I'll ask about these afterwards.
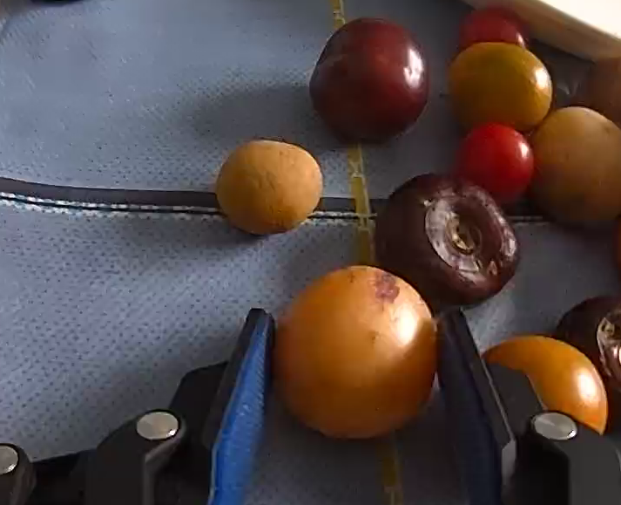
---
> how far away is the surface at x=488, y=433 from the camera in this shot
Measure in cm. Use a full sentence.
Looking through the camera, the surface at x=488, y=433 is about 7.9 centimetres away.
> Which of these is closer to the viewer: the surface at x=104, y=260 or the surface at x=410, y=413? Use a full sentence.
In this photo, of the surface at x=104, y=260 and the surface at x=410, y=413, the one closer to the camera is the surface at x=410, y=413.
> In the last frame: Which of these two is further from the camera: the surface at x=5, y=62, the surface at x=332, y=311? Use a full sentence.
Between the surface at x=5, y=62 and the surface at x=332, y=311, the more distant from the lens is the surface at x=5, y=62.
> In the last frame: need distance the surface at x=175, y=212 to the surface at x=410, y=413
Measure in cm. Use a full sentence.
Between the surface at x=175, y=212 and the surface at x=410, y=413, the distance is 8.7 centimetres.
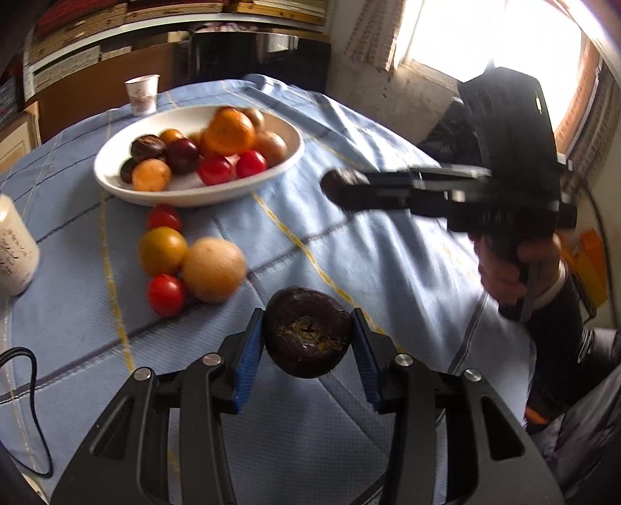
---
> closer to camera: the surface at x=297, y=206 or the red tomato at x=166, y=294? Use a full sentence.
Comparing the surface at x=297, y=206 and the red tomato at x=166, y=294, the smaller distance from the camera belongs to the red tomato at x=166, y=294.
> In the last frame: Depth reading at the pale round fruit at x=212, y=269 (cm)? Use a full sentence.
The distance from the camera to the pale round fruit at x=212, y=269 is 14.0 centimetres.
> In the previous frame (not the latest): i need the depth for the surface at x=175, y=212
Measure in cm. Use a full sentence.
The surface at x=175, y=212 has a depth from the camera of 15.3 centimetres.
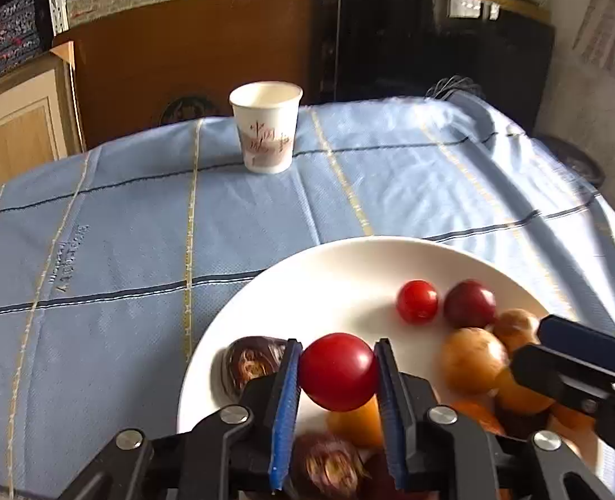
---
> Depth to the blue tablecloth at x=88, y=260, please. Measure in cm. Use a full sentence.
By my estimate, the blue tablecloth at x=88, y=260 is 27.6 centimetres from the camera.
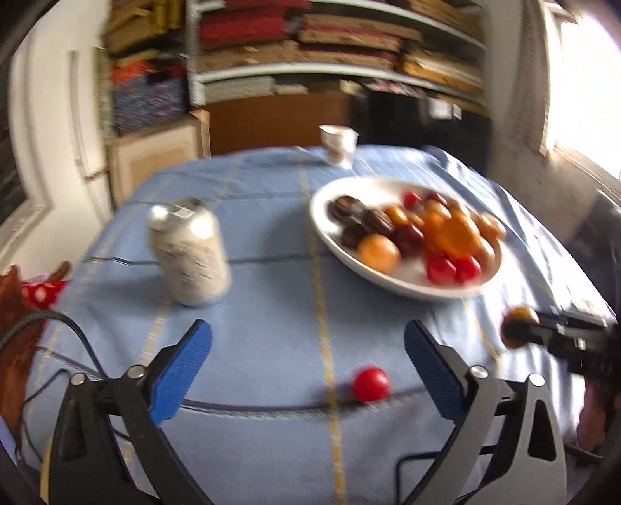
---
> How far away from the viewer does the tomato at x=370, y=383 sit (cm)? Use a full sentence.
The tomato at x=370, y=383 appears at a camera distance of 13.7 centimetres.
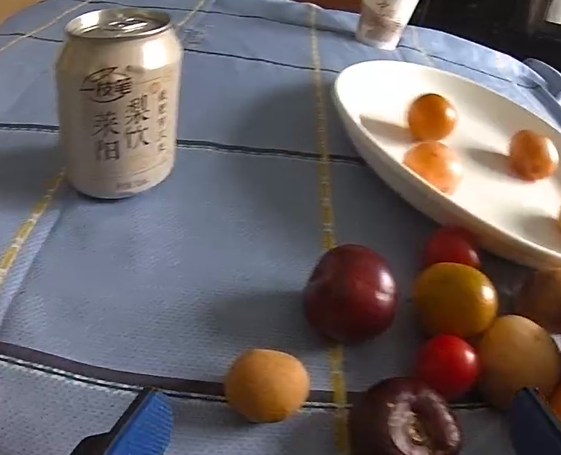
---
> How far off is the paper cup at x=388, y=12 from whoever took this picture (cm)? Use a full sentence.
The z-distance from the camera to the paper cup at x=388, y=12 is 47.3 centimetres.
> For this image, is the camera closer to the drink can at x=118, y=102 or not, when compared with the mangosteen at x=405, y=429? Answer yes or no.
no
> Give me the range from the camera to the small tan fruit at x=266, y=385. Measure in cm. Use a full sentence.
By my estimate, the small tan fruit at x=266, y=385 is 13.5 centimetres from the camera.
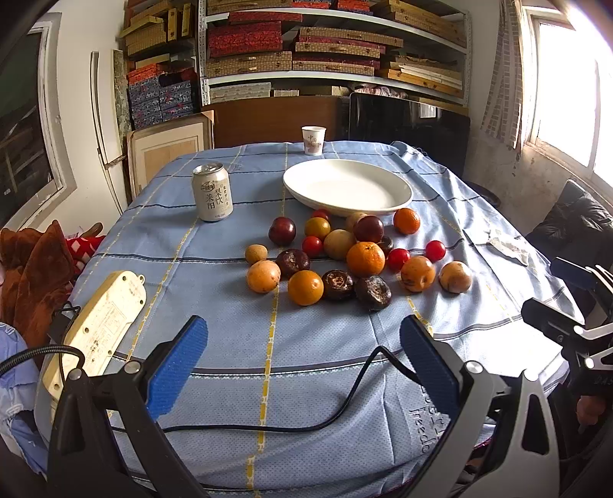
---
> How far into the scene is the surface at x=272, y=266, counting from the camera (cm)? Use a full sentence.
The surface at x=272, y=266 appears at a camera distance of 26.6 centimetres.
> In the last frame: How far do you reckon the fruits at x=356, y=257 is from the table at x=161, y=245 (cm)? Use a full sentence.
The Euclidean distance from the fruits at x=356, y=257 to the table at x=161, y=245 measures 29.9 centimetres.
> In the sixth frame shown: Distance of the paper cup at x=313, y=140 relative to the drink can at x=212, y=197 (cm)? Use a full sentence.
The straight-line distance between the drink can at x=212, y=197 and the paper cup at x=313, y=140 is 41.6 centimetres.
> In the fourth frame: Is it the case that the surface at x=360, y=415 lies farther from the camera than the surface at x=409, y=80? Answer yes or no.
no
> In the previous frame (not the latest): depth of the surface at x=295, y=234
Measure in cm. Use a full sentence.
By my estimate, the surface at x=295, y=234 is 22.2 centimetres from the camera.
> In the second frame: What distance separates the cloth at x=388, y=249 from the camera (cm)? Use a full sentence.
The z-distance from the camera to the cloth at x=388, y=249 is 21.8 centimetres.
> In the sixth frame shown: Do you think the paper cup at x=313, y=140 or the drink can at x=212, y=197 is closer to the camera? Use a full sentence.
Measured from the camera, the closer of the paper cup at x=313, y=140 and the drink can at x=212, y=197 is the drink can.
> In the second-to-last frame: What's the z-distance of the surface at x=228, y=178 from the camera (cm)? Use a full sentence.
By my estimate, the surface at x=228, y=178 is 24.9 centimetres from the camera.
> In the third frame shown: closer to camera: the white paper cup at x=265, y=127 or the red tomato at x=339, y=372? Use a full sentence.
Depth-wise, of the white paper cup at x=265, y=127 and the red tomato at x=339, y=372, the nearer is the red tomato.
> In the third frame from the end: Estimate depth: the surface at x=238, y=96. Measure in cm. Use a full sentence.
The picture puts the surface at x=238, y=96 at a depth of 105.6 centimetres.
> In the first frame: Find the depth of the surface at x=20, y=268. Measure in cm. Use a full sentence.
The surface at x=20, y=268 has a depth from the camera of 13.6 centimetres.
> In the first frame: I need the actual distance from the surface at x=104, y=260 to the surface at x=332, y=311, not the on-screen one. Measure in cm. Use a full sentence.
The surface at x=104, y=260 and the surface at x=332, y=311 are 7.0 centimetres apart.
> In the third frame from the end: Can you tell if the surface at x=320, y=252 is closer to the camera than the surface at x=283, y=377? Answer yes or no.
no
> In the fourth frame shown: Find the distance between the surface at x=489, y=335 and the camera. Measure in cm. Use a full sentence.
The estimated depth of the surface at x=489, y=335 from the camera is 17.8 centimetres.
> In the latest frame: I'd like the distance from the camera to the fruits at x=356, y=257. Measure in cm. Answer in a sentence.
The distance between the camera and the fruits at x=356, y=257 comes out to 27.3 centimetres.
